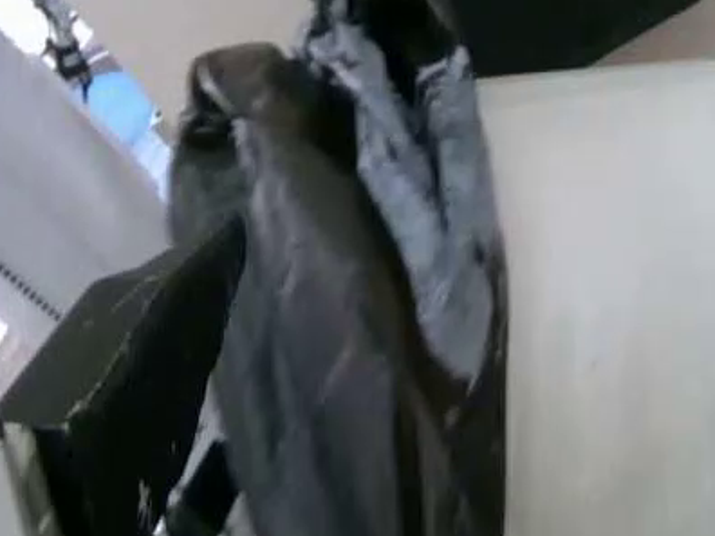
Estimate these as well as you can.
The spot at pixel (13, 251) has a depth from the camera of 5 ft.
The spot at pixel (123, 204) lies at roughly 5 ft from the camera.
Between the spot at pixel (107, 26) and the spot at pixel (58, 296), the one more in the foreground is the spot at pixel (107, 26).
